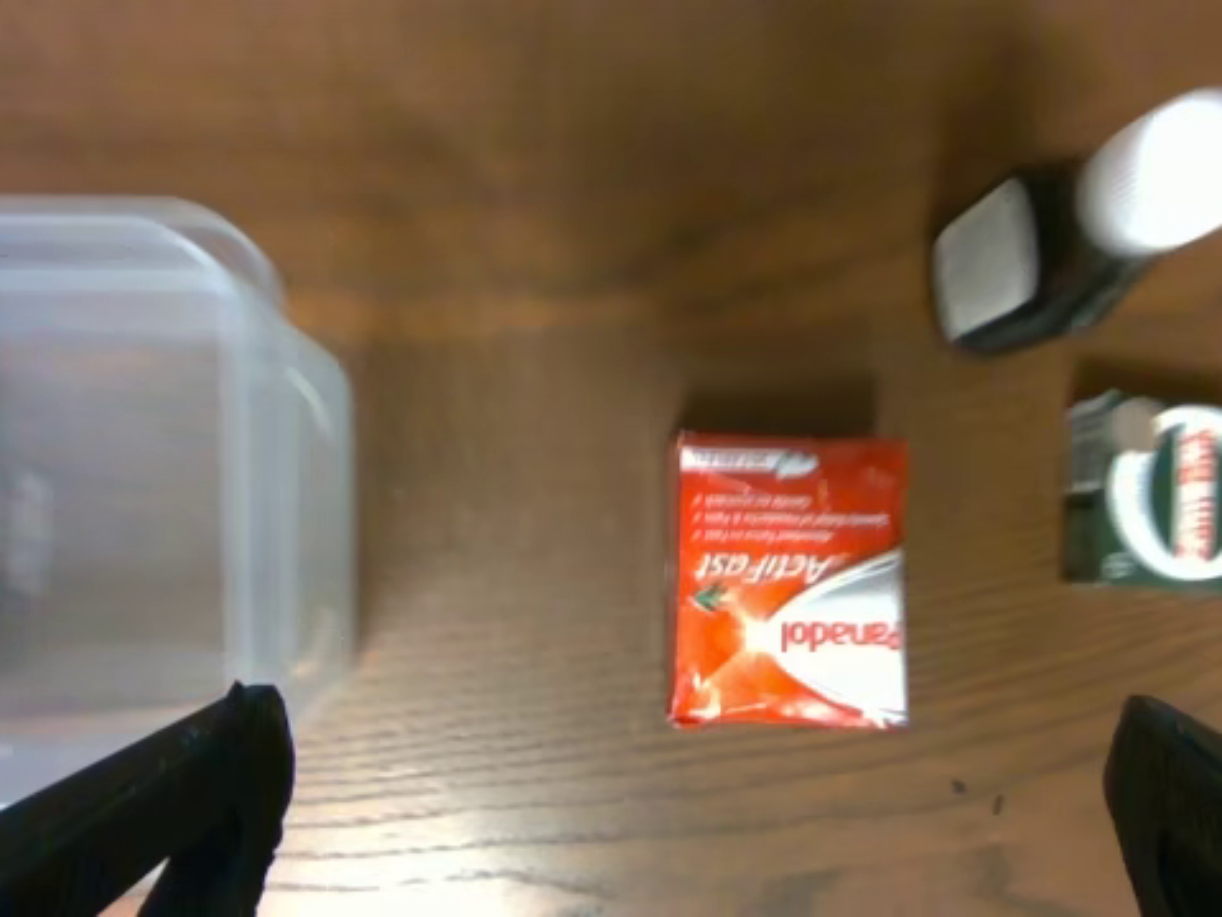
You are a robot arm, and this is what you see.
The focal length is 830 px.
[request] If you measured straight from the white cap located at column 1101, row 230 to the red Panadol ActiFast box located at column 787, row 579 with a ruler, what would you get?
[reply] 12.2 centimetres
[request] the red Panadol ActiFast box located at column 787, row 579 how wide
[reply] 6.6 centimetres
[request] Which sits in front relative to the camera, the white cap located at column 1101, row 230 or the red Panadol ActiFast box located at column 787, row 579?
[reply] The white cap
